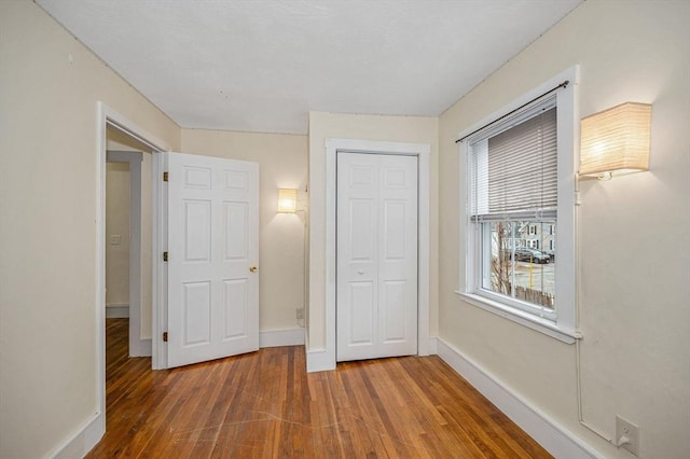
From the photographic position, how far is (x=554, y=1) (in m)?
1.48

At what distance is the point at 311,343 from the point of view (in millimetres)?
2723

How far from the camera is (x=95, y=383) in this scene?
6.08 ft

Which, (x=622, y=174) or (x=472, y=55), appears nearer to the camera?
(x=622, y=174)

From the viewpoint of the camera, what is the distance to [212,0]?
57.2 inches

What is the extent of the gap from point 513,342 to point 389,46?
6.93 ft

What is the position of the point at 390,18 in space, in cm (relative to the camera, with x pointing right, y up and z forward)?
(25, 115, 158)

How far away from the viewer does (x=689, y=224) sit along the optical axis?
1.12 meters

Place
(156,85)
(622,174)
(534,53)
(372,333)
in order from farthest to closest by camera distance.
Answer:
1. (372,333)
2. (156,85)
3. (534,53)
4. (622,174)

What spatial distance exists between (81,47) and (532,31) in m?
2.70

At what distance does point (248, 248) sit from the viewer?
122 inches

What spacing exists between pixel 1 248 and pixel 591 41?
2950 mm

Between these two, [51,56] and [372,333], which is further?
[372,333]

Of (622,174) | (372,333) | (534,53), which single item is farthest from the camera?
(372,333)

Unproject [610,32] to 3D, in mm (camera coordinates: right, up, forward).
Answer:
(1259, 932, 1373)

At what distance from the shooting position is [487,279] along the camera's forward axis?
249 cm

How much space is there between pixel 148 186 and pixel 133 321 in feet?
4.61

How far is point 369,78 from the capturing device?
2.19 metres

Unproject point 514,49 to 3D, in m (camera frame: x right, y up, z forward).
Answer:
(1.10, 1.17, 1.87)

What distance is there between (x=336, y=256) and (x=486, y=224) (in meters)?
1.38

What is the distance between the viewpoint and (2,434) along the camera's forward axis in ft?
4.15

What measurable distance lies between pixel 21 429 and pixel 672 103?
3.18 meters

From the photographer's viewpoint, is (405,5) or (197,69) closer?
(405,5)
